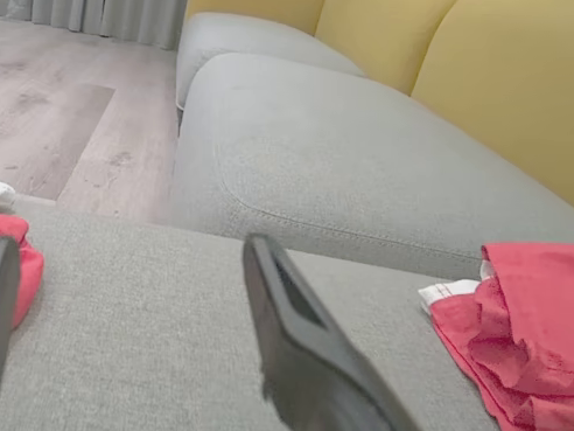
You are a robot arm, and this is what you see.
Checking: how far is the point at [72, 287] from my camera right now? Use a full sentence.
Along the camera's viewing axis, the point at [72, 287] is 31.4 centimetres out.
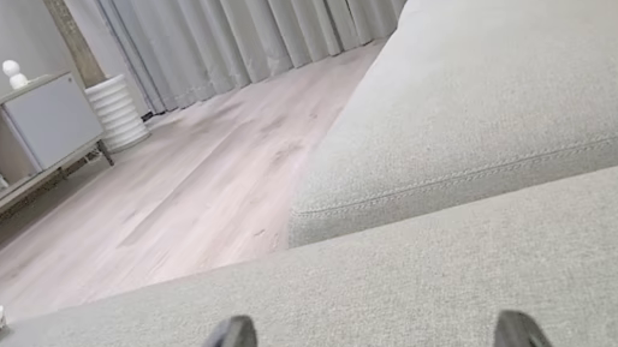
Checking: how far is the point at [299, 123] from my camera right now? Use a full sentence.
Along the camera's viewing axis, the point at [299, 123] is 253.1 centimetres out.
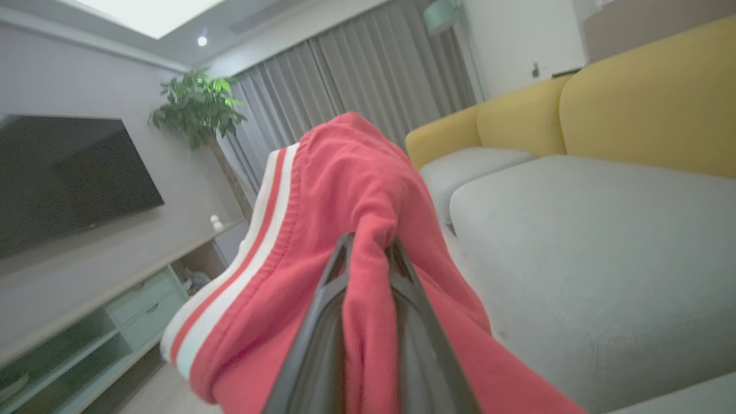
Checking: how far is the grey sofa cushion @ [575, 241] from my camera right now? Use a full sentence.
Along the camera's viewing axis, the grey sofa cushion @ [575, 241] is 58.1 centimetres out.
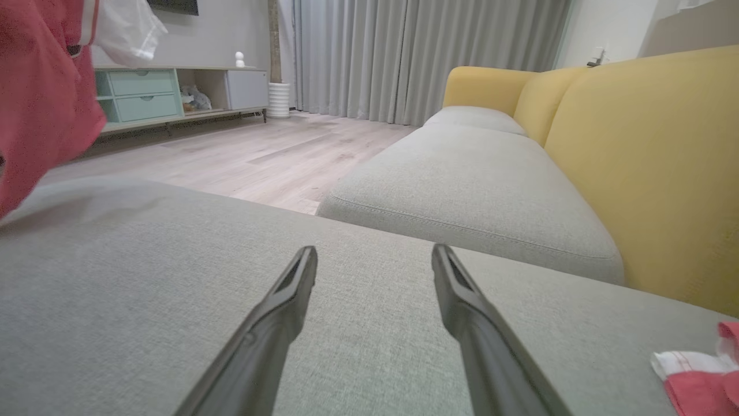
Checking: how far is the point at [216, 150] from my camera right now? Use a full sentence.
Along the camera's viewing axis, the point at [216, 150] is 193.1 centimetres out.
